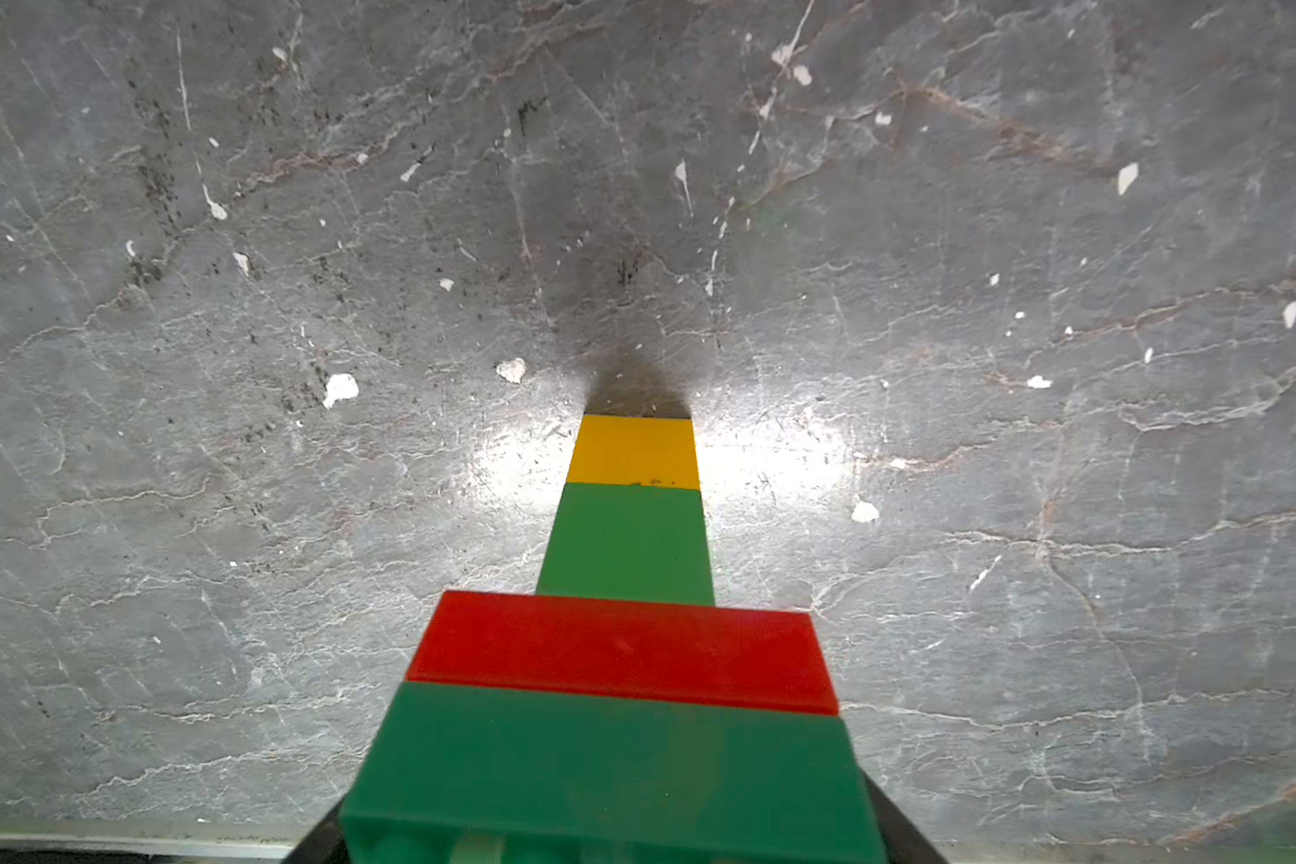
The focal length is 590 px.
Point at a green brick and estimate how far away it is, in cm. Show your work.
Position in the image: (626, 543)
Edge pixels: (550, 537), (707, 547)
Apparent size = √((707 - 550)² + (547 - 537)²) = 157 px
Real size ≈ 3.2 cm
Depth = focal length · real size / apparent size = 590 · 3.2 / 157 = 12.0 cm
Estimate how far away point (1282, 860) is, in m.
0.238
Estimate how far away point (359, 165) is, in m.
0.145
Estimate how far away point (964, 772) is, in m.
0.226
